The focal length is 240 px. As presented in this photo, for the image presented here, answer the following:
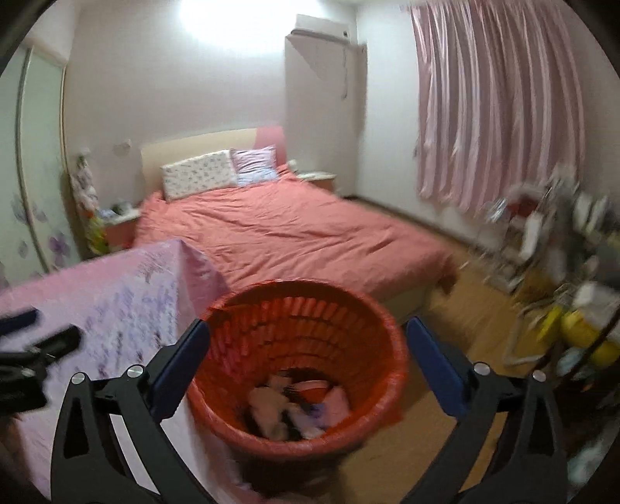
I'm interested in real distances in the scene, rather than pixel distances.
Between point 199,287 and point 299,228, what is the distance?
30.73 inches

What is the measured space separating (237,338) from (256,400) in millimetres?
134

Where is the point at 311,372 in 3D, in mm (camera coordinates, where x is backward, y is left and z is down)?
(-468, -3, 256)

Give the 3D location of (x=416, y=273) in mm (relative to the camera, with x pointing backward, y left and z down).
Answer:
(-926, -443, 84)

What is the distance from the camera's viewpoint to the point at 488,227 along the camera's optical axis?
67.86 inches

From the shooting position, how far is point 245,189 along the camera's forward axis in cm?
200.8

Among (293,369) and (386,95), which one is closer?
(293,369)

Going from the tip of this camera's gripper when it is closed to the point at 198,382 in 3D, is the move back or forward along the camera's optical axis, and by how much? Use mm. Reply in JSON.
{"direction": "forward", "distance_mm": 93}

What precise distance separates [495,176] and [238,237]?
6.784ft

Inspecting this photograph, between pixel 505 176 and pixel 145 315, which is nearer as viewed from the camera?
pixel 145 315

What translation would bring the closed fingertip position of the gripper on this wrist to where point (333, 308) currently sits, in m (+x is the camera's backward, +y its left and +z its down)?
(-0.274, -0.039, 0.059)

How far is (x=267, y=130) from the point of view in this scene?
2.278 metres

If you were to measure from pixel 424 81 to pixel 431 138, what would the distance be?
663 mm

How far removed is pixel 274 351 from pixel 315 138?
8.942 feet

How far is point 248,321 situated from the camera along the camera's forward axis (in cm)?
37.5

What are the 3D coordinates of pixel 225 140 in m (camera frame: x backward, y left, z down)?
(-2.084, 0.831, -1.110)

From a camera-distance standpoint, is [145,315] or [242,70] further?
[242,70]

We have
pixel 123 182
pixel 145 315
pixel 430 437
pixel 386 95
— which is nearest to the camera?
pixel 145 315

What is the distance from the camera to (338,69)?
238.5cm

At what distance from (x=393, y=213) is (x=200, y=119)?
2447mm

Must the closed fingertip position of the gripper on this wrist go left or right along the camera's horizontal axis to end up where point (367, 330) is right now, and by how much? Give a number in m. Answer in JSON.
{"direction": "right", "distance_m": 0.089}

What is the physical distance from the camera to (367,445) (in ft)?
2.154

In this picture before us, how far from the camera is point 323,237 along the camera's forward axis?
1.172 metres

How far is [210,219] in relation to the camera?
56.09 inches

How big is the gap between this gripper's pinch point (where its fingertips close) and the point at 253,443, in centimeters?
14.6

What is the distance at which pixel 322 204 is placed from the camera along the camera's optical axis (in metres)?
1.615

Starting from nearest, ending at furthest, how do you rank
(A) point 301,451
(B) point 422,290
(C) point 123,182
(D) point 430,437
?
1. (A) point 301,451
2. (D) point 430,437
3. (B) point 422,290
4. (C) point 123,182
